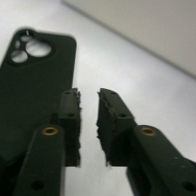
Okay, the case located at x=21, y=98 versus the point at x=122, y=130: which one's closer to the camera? the point at x=122, y=130
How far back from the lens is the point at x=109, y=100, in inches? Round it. 4 in
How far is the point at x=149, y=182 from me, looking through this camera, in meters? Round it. 0.07 m
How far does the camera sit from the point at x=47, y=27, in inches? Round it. 9 in
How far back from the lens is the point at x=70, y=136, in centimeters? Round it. 8 cm
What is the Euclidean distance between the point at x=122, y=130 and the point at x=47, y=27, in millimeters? 204 mm
